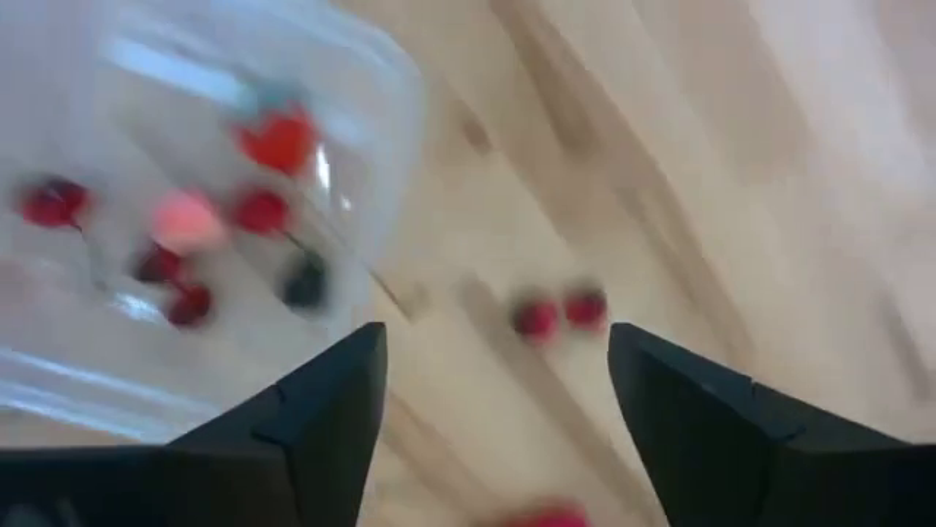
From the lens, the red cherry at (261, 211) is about 23 centimetres away.
